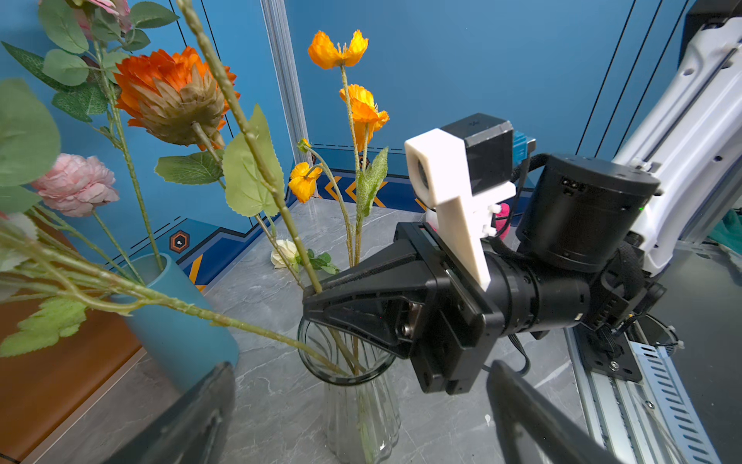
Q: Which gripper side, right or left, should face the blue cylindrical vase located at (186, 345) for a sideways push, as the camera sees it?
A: left
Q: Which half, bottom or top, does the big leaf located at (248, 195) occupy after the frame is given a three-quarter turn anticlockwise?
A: top
